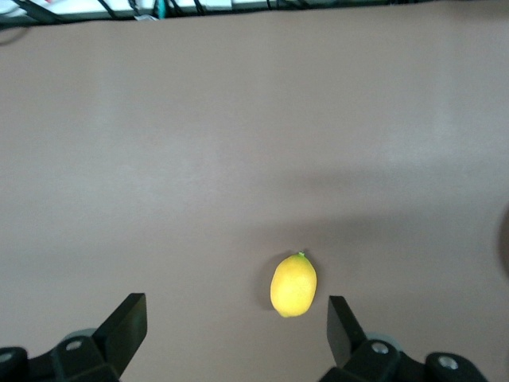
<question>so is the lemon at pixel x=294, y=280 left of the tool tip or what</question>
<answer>no</answer>
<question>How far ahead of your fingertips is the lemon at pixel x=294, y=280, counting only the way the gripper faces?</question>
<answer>Along the tool axis, the lemon at pixel x=294, y=280 sits beyond the tool tip by 252 millimeters.</answer>
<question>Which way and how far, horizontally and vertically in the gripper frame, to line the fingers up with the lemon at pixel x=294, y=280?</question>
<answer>The alignment correction needed for the lemon at pixel x=294, y=280 in the tool frame is 62 millimeters to the right and 78 millimeters down.</answer>
